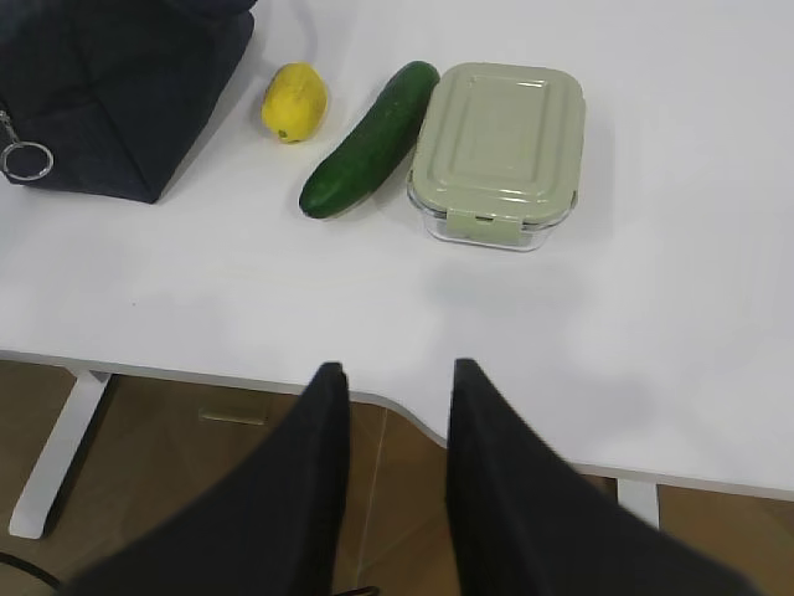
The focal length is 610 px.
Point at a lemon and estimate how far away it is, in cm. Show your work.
Position in the image: (295, 96)
Edges: (278, 137), (312, 68)
Size in the image = sqrt((312 - 278)^2 + (137 - 68)^2) = 77 px
Actual size ≈ 6.1 cm
Distance from the camera = focal length * actual size / size in the image = 610 * 6.1 / 77 = 48.3 cm
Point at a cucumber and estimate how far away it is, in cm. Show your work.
Position in the image: (374, 149)
Edges: (354, 128), (397, 164)
Size in the image = sqrt((397 - 354)^2 + (164 - 128)^2) = 56 px
Actual size ≈ 4.0 cm
Distance from the camera = focal length * actual size / size in the image = 610 * 4.0 / 56 = 43.6 cm
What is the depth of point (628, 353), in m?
0.364
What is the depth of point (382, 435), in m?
1.133
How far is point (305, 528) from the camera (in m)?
0.069
